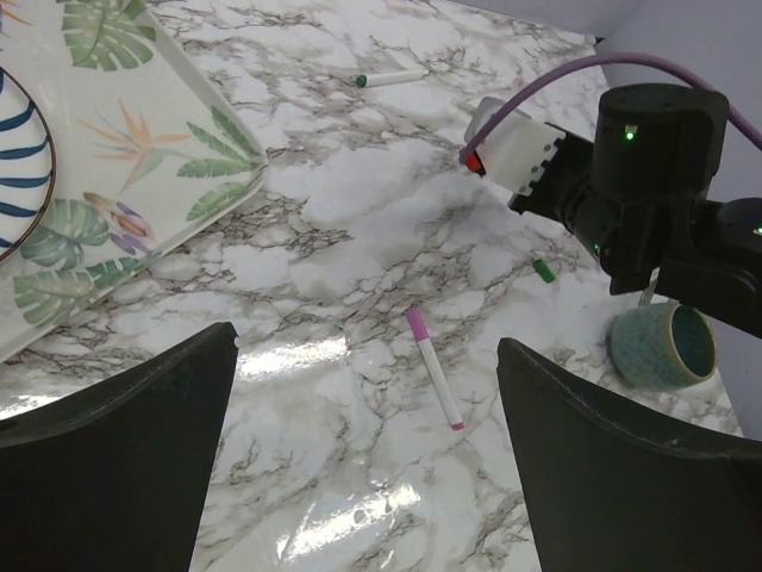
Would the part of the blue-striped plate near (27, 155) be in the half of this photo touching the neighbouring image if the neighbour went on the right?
no
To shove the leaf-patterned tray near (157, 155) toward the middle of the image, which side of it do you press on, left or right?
left
